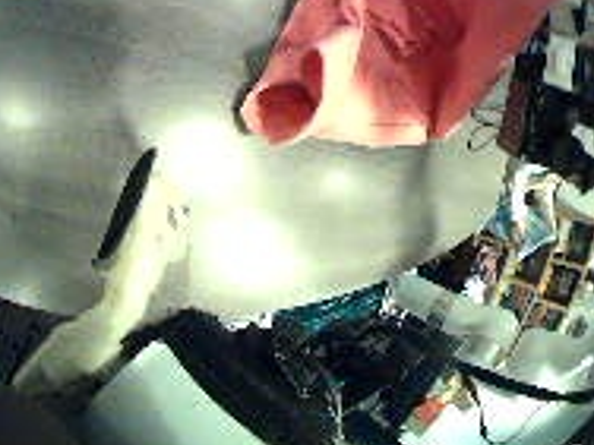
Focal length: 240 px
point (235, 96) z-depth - 0.17 meters
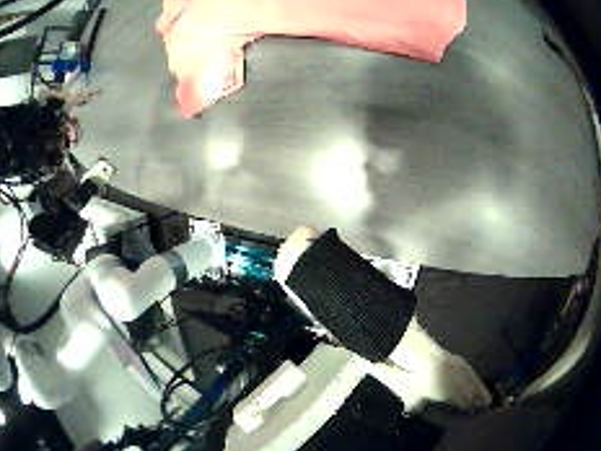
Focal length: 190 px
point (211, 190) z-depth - 0.36 meters
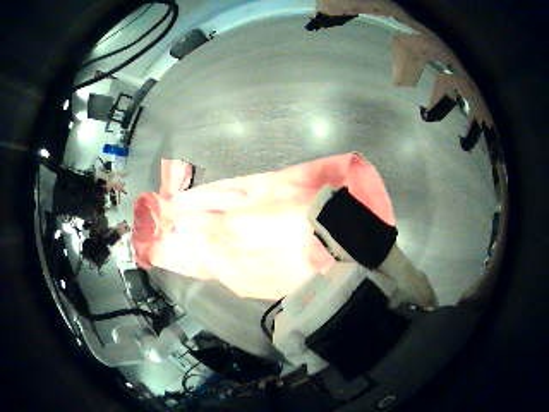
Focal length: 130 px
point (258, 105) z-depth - 0.20 meters
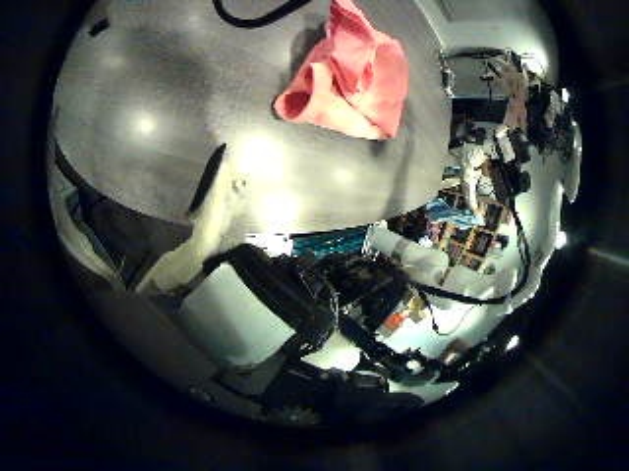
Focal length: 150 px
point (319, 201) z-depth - 0.29 meters
